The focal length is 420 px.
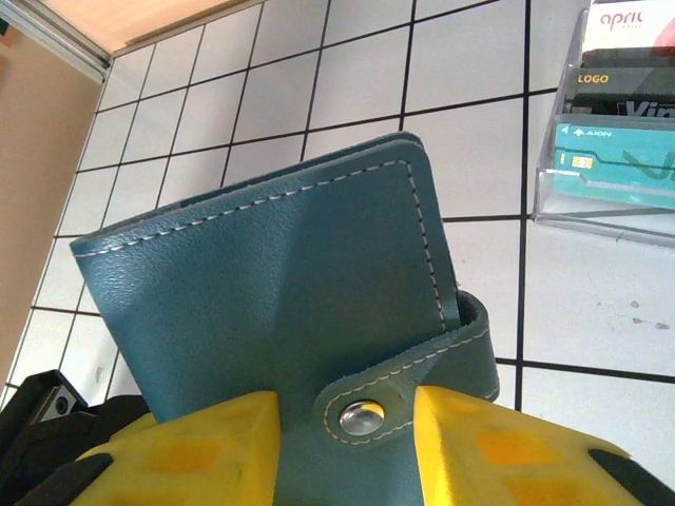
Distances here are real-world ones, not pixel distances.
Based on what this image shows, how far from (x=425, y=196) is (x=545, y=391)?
0.23m

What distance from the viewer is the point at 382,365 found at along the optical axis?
8.7 centimetres

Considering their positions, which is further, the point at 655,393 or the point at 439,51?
the point at 439,51

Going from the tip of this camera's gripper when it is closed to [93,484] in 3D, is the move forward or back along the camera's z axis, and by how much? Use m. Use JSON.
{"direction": "back", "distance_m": 0.036}

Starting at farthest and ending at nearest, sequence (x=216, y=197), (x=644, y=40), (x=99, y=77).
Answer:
(x=99, y=77) > (x=644, y=40) > (x=216, y=197)

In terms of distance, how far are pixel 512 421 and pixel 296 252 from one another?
0.05 metres

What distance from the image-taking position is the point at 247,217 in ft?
0.26

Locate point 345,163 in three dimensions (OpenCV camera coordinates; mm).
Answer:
(2, -18, 78)

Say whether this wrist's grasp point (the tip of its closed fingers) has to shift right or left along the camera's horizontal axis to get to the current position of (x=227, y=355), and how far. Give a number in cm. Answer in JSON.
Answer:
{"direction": "left", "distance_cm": 2.5}

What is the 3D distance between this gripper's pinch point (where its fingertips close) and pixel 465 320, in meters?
0.03

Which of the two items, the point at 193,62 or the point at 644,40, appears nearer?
the point at 644,40

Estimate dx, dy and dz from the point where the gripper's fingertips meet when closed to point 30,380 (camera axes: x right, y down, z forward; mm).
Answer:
(-108, 8, 50)

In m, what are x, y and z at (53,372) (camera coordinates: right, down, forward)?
(-0.101, 0.041, 0.146)

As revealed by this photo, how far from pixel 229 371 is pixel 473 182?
0.896 feet

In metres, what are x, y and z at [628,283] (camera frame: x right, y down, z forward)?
(0.176, 0.016, 0.250)

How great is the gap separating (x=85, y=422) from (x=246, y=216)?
96 millimetres

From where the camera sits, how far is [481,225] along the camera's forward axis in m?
0.30

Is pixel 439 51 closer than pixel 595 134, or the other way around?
pixel 595 134

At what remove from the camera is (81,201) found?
575 millimetres

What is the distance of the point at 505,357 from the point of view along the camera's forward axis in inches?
10.62

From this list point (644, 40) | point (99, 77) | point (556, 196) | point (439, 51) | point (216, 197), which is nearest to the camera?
point (216, 197)

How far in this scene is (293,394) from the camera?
0.09 m

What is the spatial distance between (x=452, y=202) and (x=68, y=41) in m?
0.69

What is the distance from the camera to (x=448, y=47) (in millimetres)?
361

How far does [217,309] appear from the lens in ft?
0.27

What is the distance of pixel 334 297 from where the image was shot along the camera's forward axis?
0.09 metres

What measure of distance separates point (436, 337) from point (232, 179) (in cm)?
38.9
